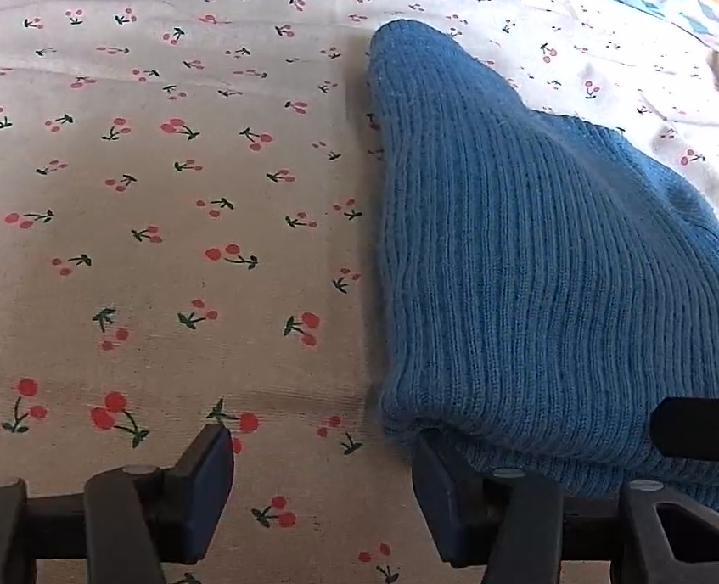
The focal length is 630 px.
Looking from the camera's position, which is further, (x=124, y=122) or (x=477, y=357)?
(x=124, y=122)

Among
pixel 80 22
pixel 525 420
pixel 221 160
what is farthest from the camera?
pixel 80 22

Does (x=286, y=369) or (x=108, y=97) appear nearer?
(x=286, y=369)

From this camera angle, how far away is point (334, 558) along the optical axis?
6.32 inches

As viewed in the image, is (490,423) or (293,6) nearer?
(490,423)

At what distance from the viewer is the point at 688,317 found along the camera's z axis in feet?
0.677

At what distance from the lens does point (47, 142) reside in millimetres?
252

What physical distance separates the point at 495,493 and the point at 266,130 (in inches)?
9.09

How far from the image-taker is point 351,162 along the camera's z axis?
291mm

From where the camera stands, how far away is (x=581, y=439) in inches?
6.75

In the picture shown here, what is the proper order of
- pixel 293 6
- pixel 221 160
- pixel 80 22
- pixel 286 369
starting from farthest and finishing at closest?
pixel 293 6, pixel 80 22, pixel 221 160, pixel 286 369

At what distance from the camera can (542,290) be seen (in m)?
0.198

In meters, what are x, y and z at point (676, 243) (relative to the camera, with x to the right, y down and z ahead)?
(0.141, -0.022, 0.256)

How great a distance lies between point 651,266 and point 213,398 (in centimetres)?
16.5

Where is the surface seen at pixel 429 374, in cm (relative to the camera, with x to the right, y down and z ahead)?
(2.0, 2.3, 17.8)

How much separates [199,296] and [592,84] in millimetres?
374

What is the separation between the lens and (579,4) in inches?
24.59

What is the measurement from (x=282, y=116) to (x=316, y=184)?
5.7cm

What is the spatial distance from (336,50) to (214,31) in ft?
0.249

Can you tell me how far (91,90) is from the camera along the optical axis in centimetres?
28.4

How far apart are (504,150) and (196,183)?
0.415 ft

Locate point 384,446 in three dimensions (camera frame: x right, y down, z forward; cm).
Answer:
(0.8, 4.7, 19.0)

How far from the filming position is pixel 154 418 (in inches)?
6.95
